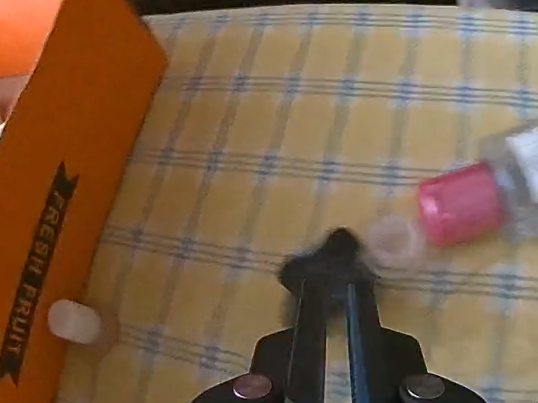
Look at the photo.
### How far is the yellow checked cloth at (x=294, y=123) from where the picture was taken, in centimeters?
23.5 cm

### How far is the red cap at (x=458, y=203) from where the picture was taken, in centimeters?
17.4 cm

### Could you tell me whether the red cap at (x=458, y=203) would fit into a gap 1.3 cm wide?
no

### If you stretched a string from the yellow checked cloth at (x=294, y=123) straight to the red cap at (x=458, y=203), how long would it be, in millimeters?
96 mm

